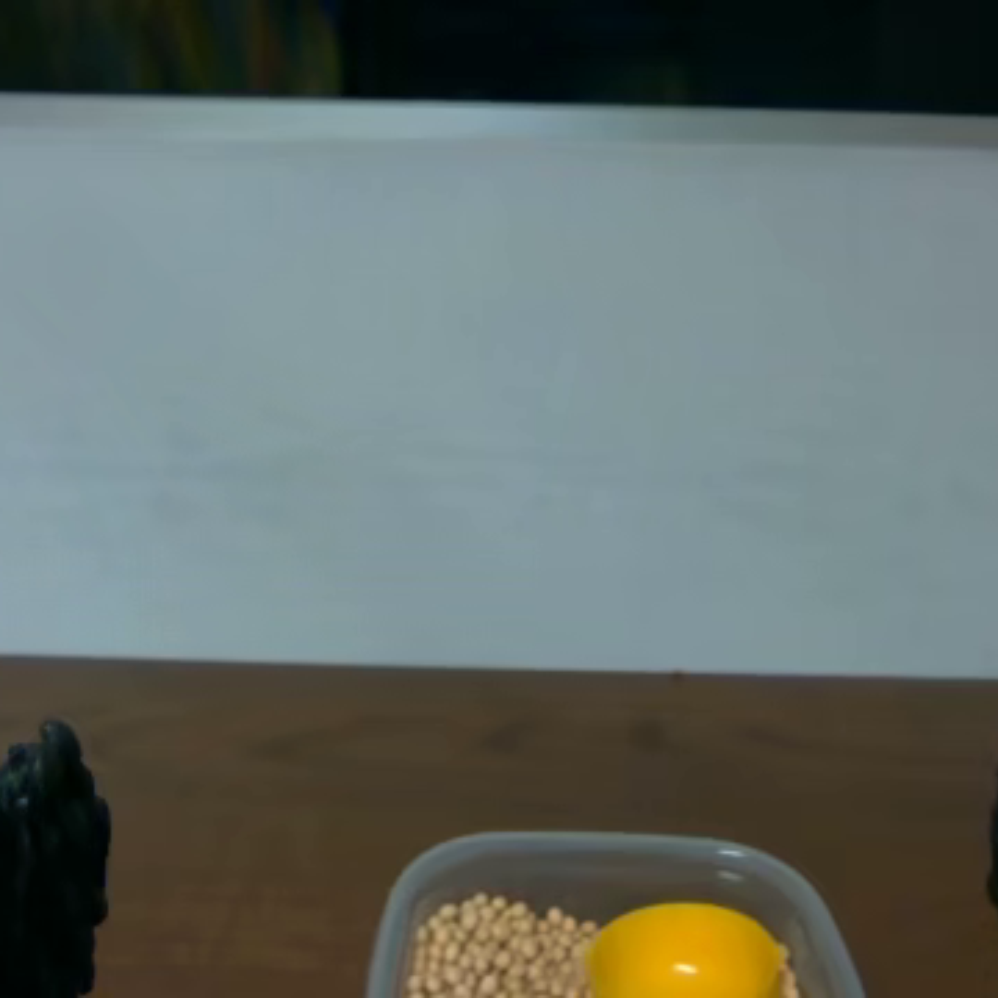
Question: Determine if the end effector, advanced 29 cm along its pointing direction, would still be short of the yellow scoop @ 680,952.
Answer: No

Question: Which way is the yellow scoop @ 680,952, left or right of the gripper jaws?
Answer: right

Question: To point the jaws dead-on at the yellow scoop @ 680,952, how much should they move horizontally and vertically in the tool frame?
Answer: Right 5.4 cm, down 21.2 cm

